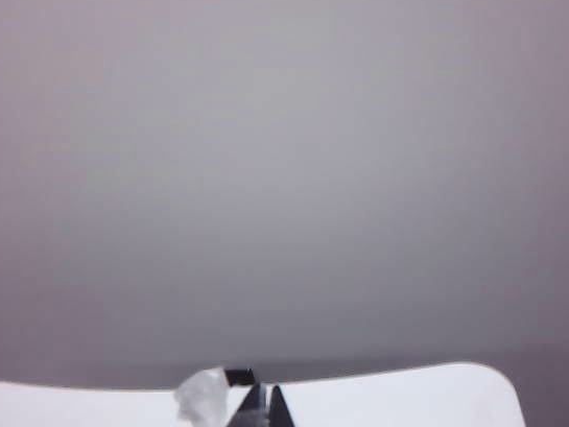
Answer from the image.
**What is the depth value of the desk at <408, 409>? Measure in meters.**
Approximately 0.476 meters

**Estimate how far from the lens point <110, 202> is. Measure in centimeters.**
Approximately 91.3 centimeters

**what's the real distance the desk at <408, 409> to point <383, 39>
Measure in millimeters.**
Approximately 492 millimeters

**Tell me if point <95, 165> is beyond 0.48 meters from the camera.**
Yes

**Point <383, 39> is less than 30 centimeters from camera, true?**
No

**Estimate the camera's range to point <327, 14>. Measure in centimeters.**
Approximately 67.9 centimeters

